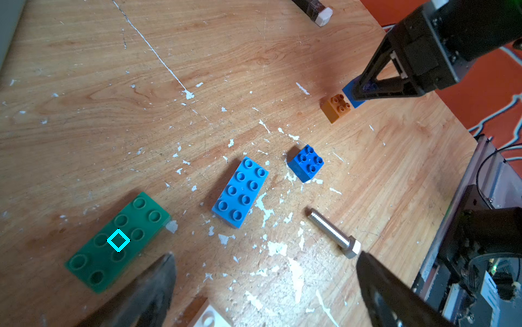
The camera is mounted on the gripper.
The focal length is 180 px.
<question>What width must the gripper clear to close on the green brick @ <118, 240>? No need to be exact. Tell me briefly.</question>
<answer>Maybe 3 cm.</answer>
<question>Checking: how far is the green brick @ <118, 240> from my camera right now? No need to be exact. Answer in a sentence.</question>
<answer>That's 14 cm.</answer>
